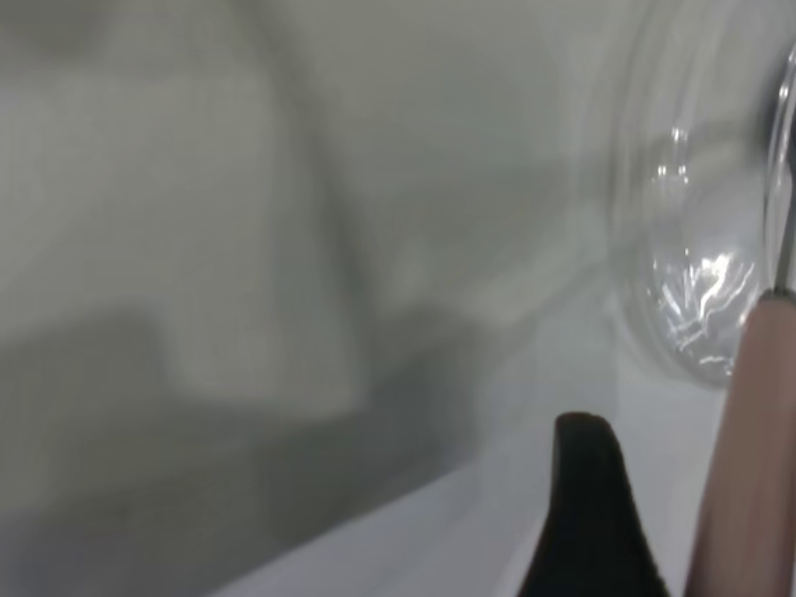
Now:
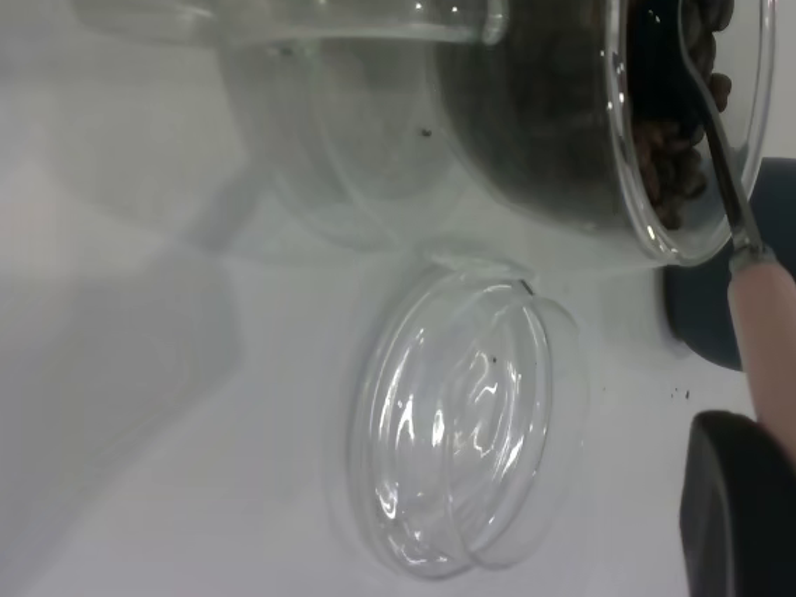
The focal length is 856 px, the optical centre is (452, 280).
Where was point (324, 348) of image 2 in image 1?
out of view
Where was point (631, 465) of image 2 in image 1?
out of view
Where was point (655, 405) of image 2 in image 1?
out of view
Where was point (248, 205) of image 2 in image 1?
out of view
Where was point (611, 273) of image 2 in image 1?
out of view
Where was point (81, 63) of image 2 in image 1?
out of view
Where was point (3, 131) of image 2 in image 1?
out of view
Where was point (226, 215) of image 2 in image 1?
out of view
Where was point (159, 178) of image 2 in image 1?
out of view
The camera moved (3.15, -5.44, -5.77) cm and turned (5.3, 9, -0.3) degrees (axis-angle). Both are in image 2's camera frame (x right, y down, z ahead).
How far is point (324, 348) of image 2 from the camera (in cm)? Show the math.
In image 1: out of view, so can't triangulate
Depth ≈ 20.5 cm
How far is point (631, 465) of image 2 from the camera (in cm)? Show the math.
In image 1: out of view, so can't triangulate
Depth ≈ 35.7 cm
